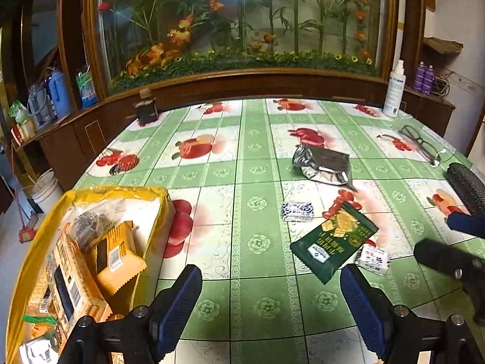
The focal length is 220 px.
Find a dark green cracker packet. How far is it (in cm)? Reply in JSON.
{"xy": [325, 248], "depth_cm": 20.1}
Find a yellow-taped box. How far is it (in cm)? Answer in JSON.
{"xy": [139, 291], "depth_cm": 14.1}
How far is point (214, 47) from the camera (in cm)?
93.5
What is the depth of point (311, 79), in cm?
106.6
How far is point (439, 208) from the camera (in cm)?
25.4
